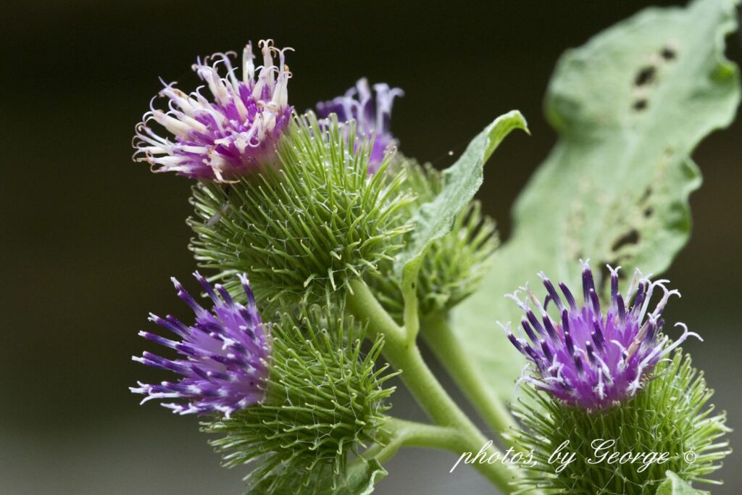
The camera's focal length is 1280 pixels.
Query: How far back from the leaf located at (453, 197) is the green stem located at (467, 375) along the optical axis? (in inches) Answer in JSON.
Result: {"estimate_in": 0.9}
Query: how far between the spiky green sphere located at (303, 216) and the leaf located at (453, 197)
(in inches) Answer in JSON.
Result: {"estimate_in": 0.6}
Query: How long would a straight line from the purple floret located at (594, 339) to the point at (685, 105) be? (in inches) Answer in JSON.
Result: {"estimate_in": 2.2}
